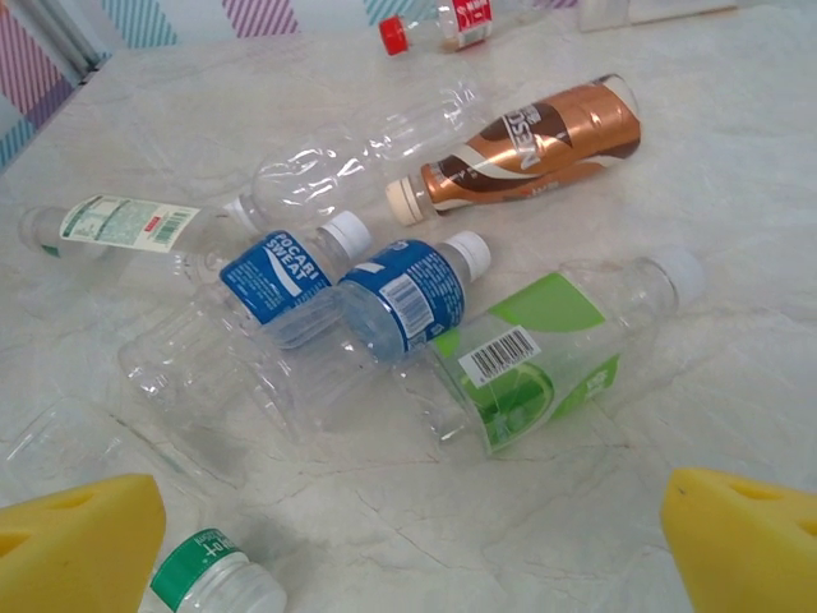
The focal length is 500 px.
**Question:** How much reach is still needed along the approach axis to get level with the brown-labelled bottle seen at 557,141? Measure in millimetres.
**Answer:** about 252mm

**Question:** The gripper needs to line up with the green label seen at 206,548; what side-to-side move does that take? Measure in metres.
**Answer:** left 0.090m

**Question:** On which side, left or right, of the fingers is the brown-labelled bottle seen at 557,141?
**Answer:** right

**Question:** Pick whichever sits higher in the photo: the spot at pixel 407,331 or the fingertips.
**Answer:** the spot at pixel 407,331

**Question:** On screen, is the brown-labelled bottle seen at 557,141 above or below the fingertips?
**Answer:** above

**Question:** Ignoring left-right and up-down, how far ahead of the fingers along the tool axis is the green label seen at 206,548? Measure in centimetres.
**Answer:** about 8.4cm

